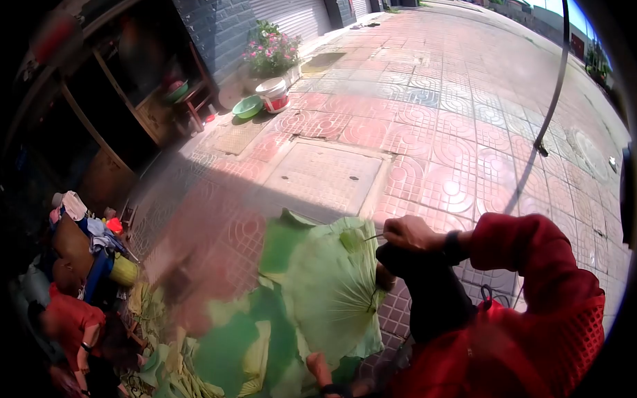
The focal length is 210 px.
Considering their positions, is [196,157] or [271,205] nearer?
[271,205]

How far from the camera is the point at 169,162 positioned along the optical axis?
2.10 meters

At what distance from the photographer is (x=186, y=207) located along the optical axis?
4.854ft

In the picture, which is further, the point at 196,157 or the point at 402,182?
the point at 196,157

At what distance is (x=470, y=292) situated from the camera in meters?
0.73

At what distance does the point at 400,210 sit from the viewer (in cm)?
103.1

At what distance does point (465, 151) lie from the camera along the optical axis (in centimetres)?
116.7

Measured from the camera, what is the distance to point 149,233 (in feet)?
4.76

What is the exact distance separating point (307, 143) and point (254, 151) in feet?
1.53

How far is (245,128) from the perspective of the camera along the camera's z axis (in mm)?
1935

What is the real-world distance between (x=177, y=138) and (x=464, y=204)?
290.9 centimetres

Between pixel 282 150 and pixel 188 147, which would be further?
pixel 188 147

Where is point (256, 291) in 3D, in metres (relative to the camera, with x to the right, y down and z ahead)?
(-0.301, 0.453, 0.931)

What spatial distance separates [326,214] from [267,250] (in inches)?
14.34

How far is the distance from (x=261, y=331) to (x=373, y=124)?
58.12 inches

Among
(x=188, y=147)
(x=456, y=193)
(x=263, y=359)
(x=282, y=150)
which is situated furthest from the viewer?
(x=188, y=147)

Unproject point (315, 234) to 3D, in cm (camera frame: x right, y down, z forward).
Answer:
(-1.2, 17.5, 102.2)

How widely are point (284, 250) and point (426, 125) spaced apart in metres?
1.31

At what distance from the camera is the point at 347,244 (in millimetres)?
926

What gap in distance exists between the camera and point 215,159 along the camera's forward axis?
176.8cm

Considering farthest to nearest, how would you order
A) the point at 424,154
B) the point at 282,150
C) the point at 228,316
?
1. the point at 282,150
2. the point at 424,154
3. the point at 228,316

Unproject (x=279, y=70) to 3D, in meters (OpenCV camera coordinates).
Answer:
(-0.431, -1.439, 2.019)

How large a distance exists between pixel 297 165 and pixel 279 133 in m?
0.48
